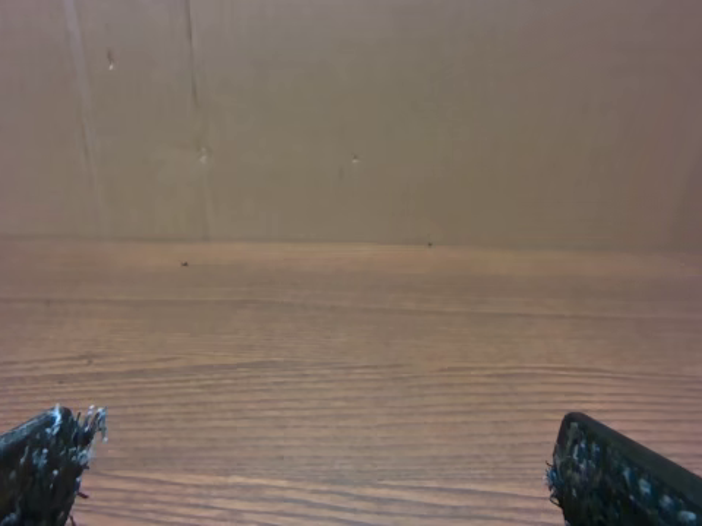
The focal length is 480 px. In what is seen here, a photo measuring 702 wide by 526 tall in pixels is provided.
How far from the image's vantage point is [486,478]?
0.31m

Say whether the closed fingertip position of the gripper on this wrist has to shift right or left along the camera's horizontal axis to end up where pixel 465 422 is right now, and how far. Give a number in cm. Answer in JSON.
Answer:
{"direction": "right", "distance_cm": 8.8}

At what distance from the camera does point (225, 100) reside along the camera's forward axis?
562 millimetres

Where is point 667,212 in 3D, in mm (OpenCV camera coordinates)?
(404, -65, 624)

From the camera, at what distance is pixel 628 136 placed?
0.58 metres

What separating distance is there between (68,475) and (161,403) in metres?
0.30

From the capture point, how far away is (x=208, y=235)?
63.5cm

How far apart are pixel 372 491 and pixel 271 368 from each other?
14.0 cm

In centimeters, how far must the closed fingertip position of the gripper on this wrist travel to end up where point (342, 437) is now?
25.3

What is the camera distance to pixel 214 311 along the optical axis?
47.5cm

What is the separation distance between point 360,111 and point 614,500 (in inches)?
21.20

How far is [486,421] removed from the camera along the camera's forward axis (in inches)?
13.89

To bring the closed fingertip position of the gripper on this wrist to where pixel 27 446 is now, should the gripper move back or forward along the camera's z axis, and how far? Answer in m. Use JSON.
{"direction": "back", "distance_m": 0.022}

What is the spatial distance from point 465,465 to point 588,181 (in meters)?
0.43

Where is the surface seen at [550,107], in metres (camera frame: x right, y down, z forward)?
(0.234, -0.183, 0.568)

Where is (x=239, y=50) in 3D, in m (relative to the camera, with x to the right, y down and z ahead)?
(-0.130, -0.246, 0.540)

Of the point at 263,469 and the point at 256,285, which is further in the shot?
the point at 256,285

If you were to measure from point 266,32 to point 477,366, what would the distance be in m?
0.42

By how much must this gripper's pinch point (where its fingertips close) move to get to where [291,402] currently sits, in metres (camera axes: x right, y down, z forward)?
(-0.040, 0.072, 0.267)

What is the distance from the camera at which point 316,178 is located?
0.60 meters

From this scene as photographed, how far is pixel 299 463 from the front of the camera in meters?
0.31

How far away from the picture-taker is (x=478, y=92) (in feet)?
1.84

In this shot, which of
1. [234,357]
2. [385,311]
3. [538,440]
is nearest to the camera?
[538,440]

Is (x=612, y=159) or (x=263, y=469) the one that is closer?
(x=263, y=469)

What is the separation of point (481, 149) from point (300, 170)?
0.23 m

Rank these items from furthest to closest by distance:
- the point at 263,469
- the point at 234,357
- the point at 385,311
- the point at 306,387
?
the point at 385,311 → the point at 234,357 → the point at 306,387 → the point at 263,469

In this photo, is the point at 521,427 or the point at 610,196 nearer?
the point at 521,427
